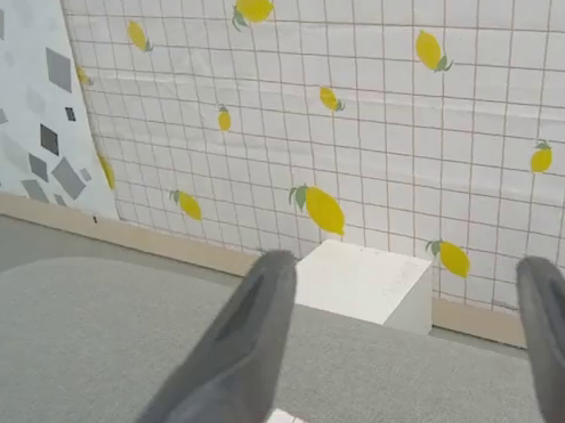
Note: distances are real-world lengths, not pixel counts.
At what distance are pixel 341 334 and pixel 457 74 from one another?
1.697 ft

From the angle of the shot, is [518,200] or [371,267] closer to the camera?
[518,200]

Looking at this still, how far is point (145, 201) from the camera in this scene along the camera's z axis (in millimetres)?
1360

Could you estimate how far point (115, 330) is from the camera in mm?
497

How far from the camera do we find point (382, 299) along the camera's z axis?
0.884 metres

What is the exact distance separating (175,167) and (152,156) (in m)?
0.062

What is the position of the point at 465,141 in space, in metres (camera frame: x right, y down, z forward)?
(0.283, -0.109, 0.848)

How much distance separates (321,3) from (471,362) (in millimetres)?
670

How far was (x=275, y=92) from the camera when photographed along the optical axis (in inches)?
40.32

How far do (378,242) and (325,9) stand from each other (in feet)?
1.353

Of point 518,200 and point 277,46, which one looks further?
point 277,46

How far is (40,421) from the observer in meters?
0.401

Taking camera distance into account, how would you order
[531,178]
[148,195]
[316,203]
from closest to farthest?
[531,178], [316,203], [148,195]

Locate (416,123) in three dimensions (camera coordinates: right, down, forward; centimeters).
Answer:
(21.4, -14.1, 88.6)

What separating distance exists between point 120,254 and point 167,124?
1.320 ft

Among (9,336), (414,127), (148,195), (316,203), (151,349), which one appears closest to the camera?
(151,349)

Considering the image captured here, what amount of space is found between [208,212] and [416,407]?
936 millimetres

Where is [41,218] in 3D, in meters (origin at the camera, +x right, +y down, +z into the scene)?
(-0.637, 0.020, 1.641)

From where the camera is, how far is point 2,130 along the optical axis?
154.9 cm

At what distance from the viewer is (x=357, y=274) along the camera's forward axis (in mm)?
964

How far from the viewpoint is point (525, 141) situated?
79.1cm

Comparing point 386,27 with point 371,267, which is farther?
point 371,267

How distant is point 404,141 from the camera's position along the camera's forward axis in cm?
91.0
